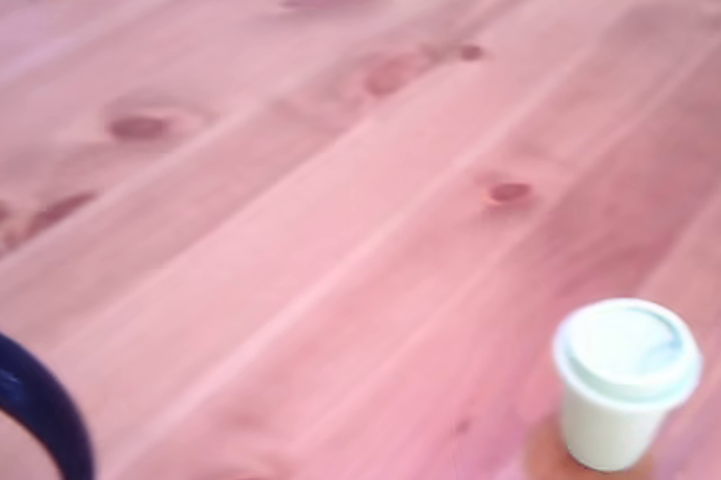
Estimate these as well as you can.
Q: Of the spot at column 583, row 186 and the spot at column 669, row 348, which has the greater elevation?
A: spot at column 669, row 348
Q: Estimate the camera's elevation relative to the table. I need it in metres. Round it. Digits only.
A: 0.19
